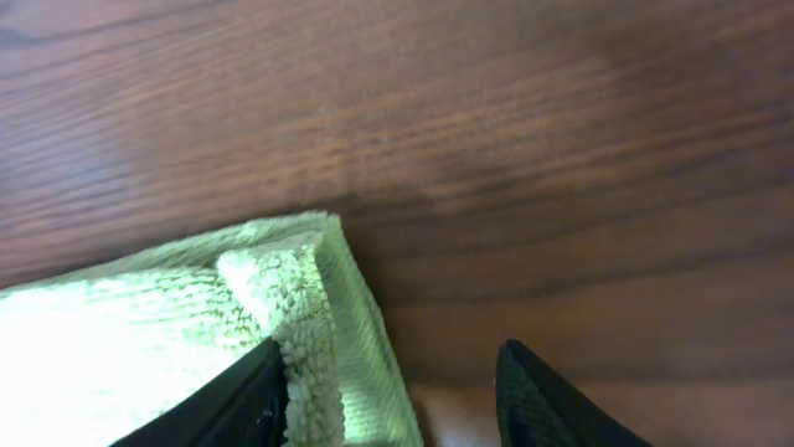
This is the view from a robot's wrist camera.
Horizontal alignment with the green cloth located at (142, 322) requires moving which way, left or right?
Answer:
left
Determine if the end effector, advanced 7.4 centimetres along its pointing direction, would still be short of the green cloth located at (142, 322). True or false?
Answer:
False
